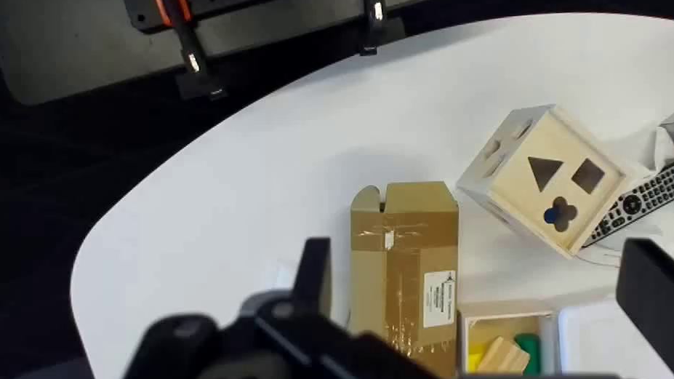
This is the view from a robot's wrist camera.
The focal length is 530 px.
### At what distance from the camera does point <398, 193> appear? Measure in cm. A rough figure will do. Digits only.
70

### what is distance between point <45, 141> and point <398, 193>
Measure in cm. A rough figure will do. Digits only.
126

### Distance between point <28, 185> and point <517, 136> please
Measure in cm. A rough figure will do. Digits only.
143

### Please compute the straight-line distance between point <404, 289> and point <105, 352>. Measure in cm. A rough figure will do. Digits only.
43

### Tell me if point <517, 136> is farther away than point <28, 185>. Yes or no?
no

### Is it more than 53 centimetres from the camera to point <83, 269>? Yes or no?
yes

